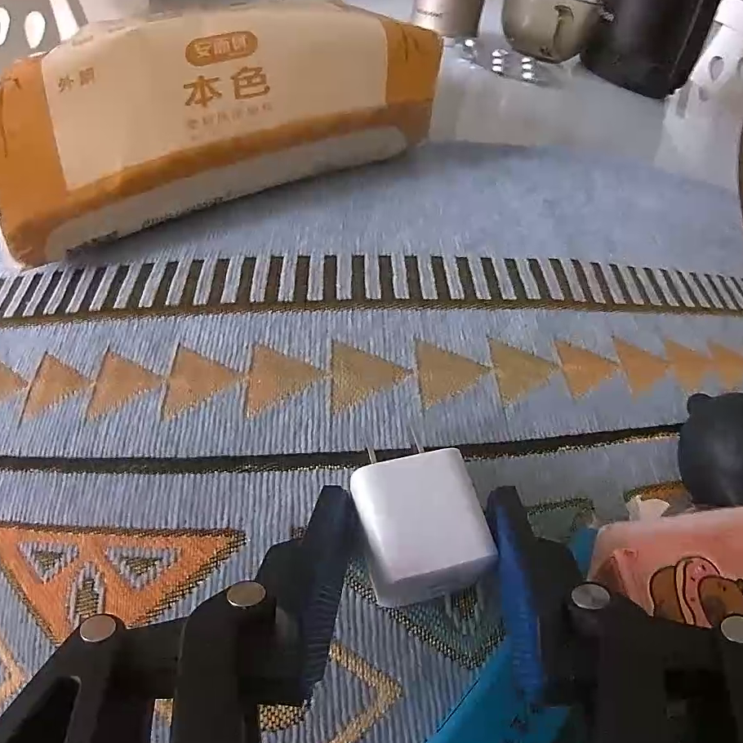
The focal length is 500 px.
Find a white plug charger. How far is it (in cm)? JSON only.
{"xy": [421, 529], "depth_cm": 10.4}
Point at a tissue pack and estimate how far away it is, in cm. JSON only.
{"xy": [209, 113], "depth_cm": 15.9}
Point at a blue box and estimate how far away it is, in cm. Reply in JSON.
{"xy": [495, 741], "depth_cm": 8.6}
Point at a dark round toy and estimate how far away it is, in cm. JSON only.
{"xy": [736, 451], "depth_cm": 12.5}
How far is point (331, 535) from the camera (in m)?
0.098
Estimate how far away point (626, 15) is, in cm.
37.3
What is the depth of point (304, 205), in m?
0.206
